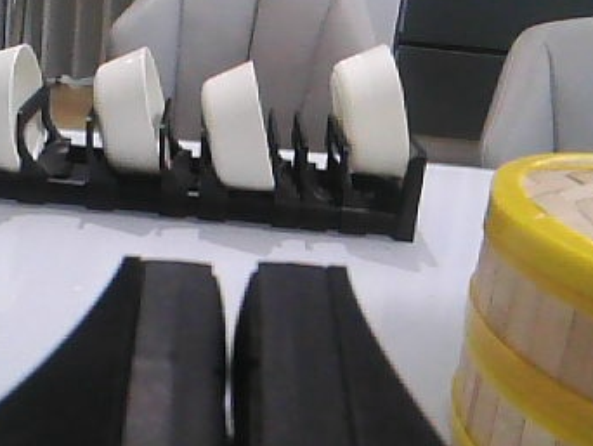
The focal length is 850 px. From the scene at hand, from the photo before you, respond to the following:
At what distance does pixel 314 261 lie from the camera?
67.7 centimetres

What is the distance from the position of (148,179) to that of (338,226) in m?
0.17

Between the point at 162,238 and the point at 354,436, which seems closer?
the point at 354,436

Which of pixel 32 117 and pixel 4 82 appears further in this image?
pixel 32 117

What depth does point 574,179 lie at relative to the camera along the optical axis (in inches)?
17.50

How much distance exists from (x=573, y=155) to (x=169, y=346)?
440 millimetres

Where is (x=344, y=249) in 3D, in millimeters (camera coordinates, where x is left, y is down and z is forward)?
(-39, 21, 707)

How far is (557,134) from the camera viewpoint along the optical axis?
3.642ft

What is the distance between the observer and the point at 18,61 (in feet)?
2.30

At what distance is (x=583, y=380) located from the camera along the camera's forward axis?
38.3 cm

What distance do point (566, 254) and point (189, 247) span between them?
0.35 metres

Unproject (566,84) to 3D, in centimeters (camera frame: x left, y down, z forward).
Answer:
(-34.7, -18.1, 111.9)

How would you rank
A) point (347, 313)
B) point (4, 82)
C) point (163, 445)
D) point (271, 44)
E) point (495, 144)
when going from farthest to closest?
point (271, 44) > point (495, 144) > point (4, 82) > point (347, 313) > point (163, 445)

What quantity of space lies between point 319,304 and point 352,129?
0.62 meters

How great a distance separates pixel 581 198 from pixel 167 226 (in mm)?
369

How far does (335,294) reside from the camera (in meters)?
0.11

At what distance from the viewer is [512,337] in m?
0.42

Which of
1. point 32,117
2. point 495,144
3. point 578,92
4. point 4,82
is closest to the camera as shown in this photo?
point 4,82

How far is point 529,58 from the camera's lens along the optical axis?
1115 millimetres

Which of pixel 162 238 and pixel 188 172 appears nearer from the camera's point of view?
pixel 162 238

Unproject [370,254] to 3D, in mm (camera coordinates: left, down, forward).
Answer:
(-59, 25, 703)

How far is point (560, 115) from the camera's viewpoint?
111.4cm

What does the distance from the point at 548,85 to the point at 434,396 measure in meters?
0.69
